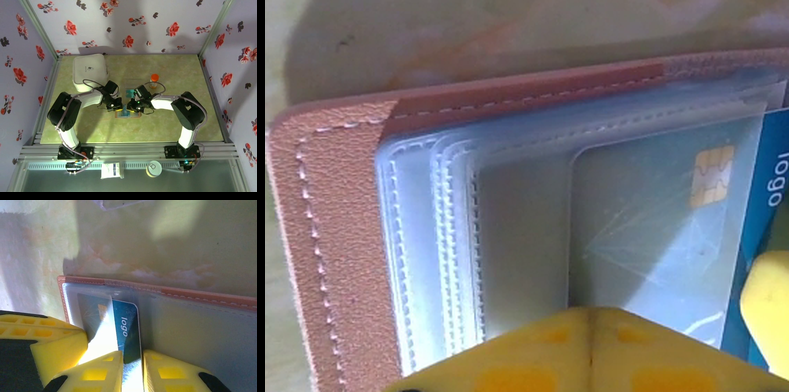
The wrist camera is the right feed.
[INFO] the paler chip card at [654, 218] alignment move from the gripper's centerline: 1.0 centimeters to the right, 1.5 centimeters up
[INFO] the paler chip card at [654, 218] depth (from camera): 9.3 centimeters
